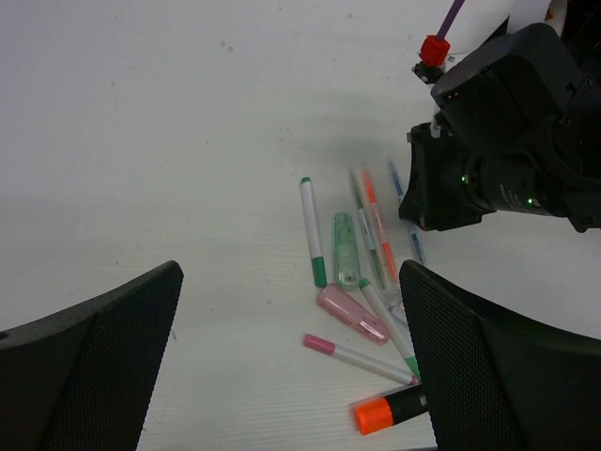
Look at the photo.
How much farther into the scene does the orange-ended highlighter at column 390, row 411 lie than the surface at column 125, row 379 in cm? Approximately 24.2 cm
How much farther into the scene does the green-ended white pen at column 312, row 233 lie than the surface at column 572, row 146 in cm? Approximately 19.6 cm
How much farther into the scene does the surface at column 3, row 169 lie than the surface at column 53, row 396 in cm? Approximately 27.8 cm
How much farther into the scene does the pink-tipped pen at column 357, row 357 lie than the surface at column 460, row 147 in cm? Approximately 6.6 cm
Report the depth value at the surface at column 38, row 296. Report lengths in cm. Approximately 33.2 cm
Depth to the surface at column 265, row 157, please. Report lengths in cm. Approximately 41.7 cm
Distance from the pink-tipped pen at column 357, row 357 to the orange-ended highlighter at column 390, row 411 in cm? Approximately 5.7 cm
